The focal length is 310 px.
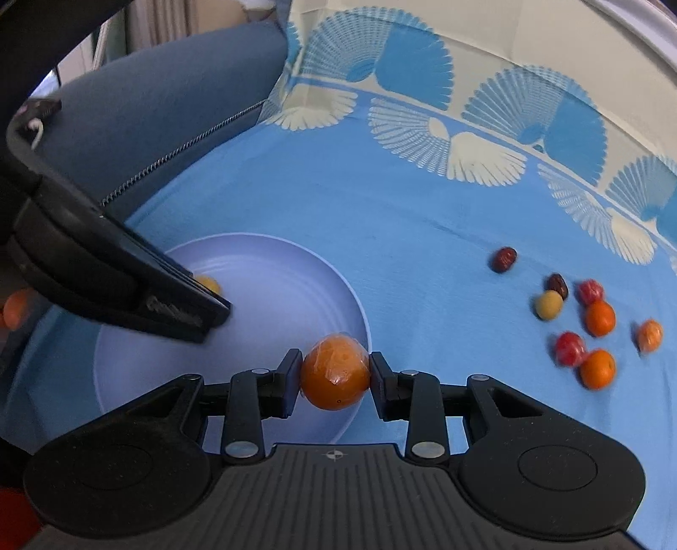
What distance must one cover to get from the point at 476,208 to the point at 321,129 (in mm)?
267

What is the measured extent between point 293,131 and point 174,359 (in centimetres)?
37.8

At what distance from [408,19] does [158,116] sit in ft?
1.353

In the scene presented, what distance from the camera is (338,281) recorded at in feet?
0.782

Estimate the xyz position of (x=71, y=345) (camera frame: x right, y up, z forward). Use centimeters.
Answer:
(-22.6, -5.2, 19.5)

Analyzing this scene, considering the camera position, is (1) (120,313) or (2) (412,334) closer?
(1) (120,313)

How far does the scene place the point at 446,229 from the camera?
0.326 meters

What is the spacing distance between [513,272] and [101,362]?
0.377 metres

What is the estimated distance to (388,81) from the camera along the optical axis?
0.451m

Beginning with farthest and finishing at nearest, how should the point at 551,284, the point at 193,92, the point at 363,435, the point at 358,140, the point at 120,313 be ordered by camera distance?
the point at 358,140, the point at 193,92, the point at 551,284, the point at 363,435, the point at 120,313

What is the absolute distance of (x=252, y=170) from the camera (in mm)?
370

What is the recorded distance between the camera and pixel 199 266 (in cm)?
25.1

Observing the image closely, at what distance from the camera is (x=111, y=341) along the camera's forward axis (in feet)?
0.628

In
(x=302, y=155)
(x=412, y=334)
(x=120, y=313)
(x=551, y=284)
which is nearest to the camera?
(x=120, y=313)

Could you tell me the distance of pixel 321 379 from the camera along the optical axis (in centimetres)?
12.4

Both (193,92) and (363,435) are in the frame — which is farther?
(193,92)

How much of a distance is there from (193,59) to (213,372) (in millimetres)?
395

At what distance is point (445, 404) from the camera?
90 millimetres

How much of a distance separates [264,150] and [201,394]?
392 millimetres

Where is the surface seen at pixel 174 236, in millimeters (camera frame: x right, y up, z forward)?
(-163, 48, 287)

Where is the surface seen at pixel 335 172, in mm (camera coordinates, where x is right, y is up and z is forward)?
(-2, 140, 380)

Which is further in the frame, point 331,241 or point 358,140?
point 358,140

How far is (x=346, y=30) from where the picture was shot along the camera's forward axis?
409 millimetres
